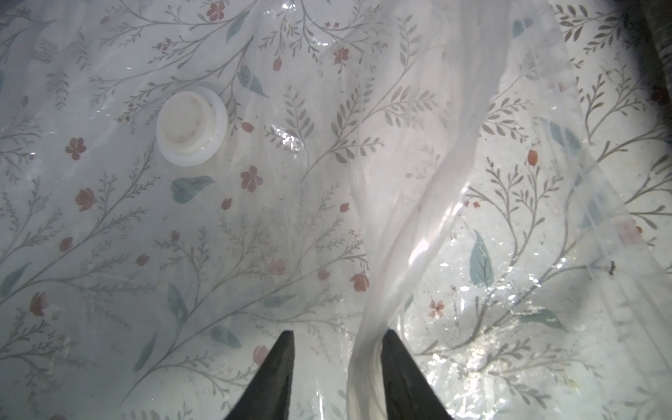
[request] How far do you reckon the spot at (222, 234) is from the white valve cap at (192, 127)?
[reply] 7.5 cm
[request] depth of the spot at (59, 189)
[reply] 17.6 cm
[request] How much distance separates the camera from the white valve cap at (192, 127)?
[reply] 16.8 cm
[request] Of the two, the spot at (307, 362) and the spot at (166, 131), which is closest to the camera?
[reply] The spot at (307, 362)
